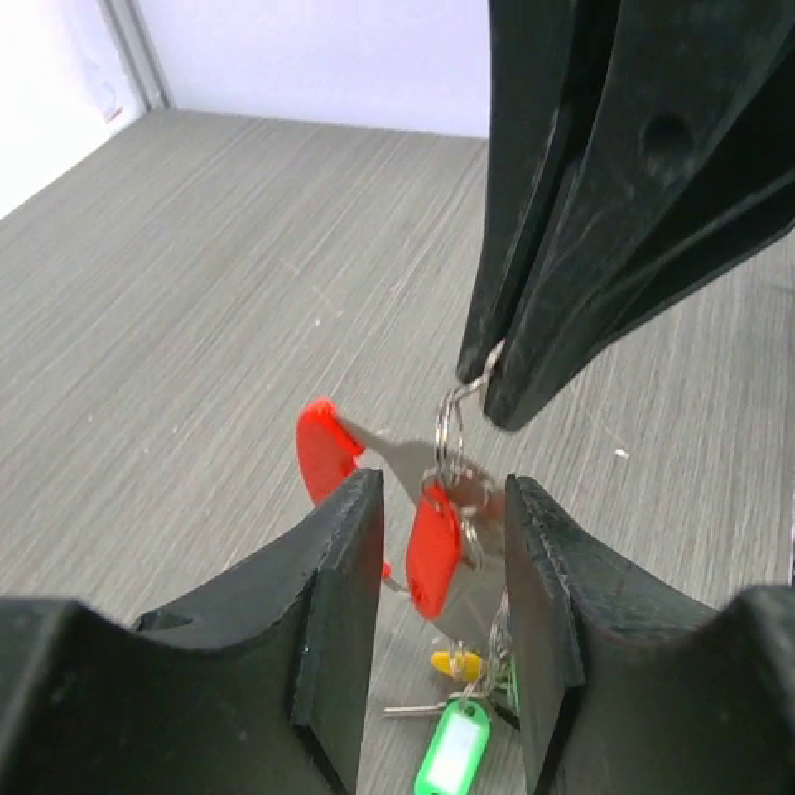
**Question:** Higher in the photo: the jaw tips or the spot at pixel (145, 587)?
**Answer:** the jaw tips

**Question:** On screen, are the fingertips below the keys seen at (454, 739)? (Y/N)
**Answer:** N

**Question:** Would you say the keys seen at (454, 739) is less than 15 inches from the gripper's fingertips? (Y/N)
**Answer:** Y

